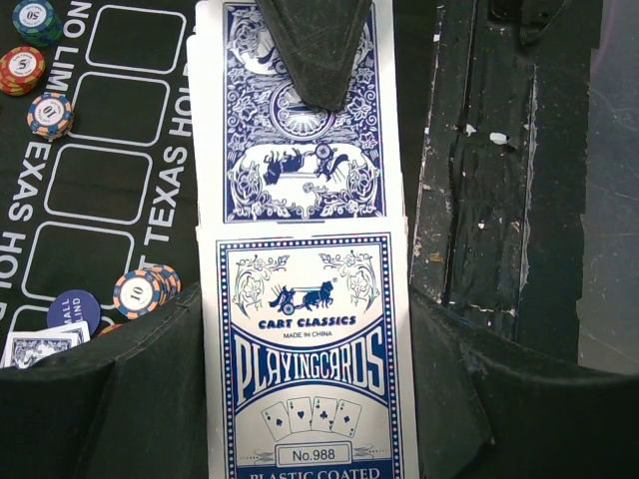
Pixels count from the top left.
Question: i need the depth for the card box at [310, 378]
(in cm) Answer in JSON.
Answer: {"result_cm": 11.6}

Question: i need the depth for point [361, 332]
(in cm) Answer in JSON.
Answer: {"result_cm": 9.4}

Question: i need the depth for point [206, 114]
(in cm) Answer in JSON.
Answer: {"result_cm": 12.9}

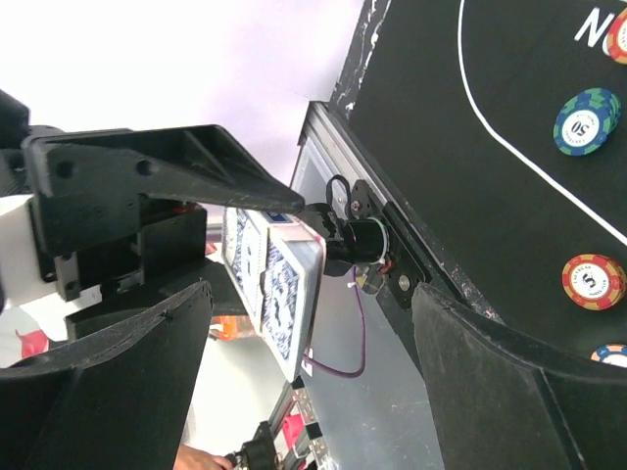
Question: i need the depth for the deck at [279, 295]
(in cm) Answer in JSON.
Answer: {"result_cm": 18.2}

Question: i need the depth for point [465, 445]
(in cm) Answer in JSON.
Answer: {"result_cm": 9.5}

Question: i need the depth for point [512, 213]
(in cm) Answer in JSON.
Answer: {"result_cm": 35.5}

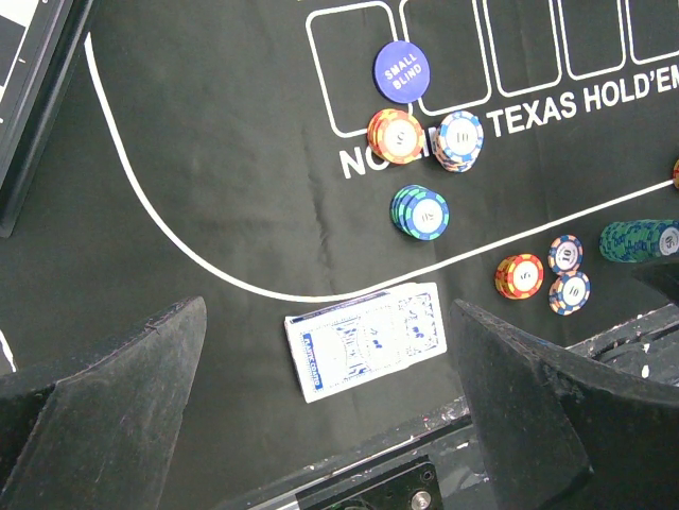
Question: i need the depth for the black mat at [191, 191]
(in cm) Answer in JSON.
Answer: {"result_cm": 30.0}

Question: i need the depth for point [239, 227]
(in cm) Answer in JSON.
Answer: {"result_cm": 31.3}

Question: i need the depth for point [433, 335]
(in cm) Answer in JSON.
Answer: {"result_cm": 35.3}

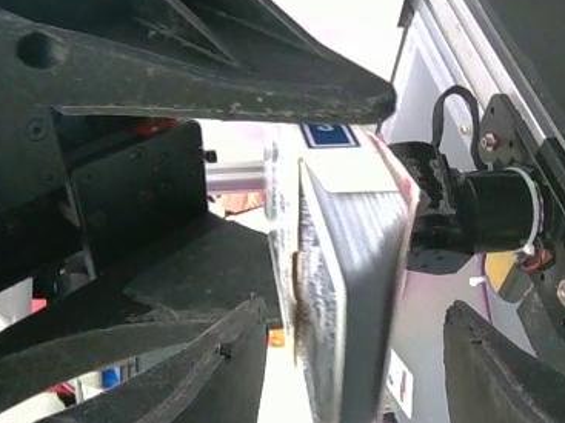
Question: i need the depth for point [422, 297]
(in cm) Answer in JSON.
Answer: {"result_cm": 67.7}

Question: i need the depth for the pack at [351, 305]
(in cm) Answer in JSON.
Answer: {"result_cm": 11.0}

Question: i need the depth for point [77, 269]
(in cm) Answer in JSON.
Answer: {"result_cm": 20.2}

